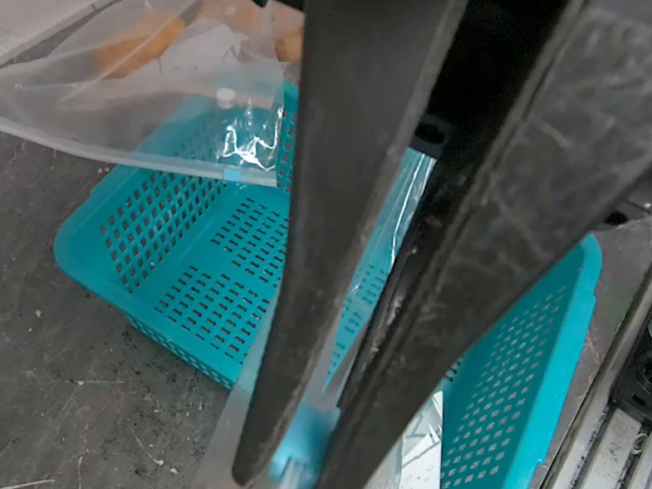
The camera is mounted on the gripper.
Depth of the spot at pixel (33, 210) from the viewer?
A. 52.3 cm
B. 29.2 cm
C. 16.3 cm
A
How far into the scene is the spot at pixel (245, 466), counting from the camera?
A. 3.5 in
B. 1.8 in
A
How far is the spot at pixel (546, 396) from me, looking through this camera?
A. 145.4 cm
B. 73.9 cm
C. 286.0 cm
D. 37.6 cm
D
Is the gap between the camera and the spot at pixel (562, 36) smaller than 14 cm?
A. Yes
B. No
A
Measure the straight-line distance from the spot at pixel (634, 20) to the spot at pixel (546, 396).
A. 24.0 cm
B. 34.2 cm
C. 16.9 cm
B
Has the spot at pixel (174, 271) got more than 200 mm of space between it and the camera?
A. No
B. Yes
B
